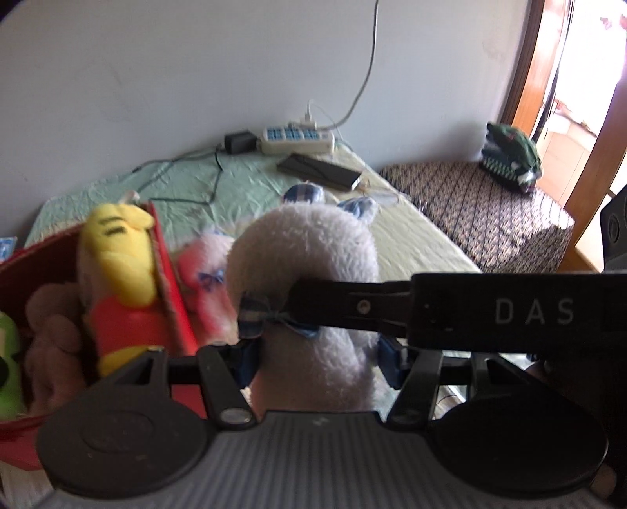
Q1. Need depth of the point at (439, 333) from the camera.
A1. 6.2 cm

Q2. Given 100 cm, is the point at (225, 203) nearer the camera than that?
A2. yes

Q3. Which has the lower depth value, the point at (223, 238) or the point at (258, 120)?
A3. the point at (223, 238)

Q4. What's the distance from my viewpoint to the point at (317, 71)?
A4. 61.5 cm

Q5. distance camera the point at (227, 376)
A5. 7.9 cm

